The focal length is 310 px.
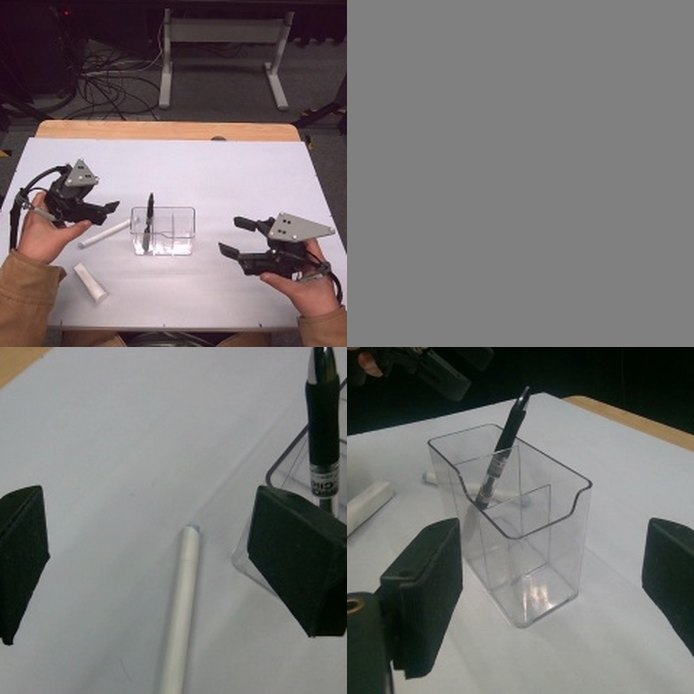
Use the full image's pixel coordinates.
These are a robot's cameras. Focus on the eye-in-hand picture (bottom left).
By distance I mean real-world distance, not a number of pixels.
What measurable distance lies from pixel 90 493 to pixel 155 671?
0.474 feet

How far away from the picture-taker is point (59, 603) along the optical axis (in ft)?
0.711

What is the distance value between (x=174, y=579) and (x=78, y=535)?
8.2cm

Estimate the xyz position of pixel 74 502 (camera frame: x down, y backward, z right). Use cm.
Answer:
(-1.5, -25.4, -8.3)

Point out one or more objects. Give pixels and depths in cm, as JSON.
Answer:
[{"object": "thin white pen", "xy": [180, 608], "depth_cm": 21.0}]

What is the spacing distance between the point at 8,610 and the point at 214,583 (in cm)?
16.6

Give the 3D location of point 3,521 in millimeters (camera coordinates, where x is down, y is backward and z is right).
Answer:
(0, -76, -44)

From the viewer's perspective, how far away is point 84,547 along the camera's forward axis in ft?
0.774

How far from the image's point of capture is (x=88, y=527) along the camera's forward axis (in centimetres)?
24.4

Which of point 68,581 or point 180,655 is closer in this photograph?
point 180,655

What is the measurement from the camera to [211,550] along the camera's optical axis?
23.3cm

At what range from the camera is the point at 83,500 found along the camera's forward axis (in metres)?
0.254

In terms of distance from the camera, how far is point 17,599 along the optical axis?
0.256ft

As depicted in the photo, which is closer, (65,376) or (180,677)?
(180,677)

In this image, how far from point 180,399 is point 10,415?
0.173 meters

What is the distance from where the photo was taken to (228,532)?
239 mm

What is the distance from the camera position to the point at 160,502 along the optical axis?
0.826ft

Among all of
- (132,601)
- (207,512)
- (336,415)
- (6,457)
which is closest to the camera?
(336,415)
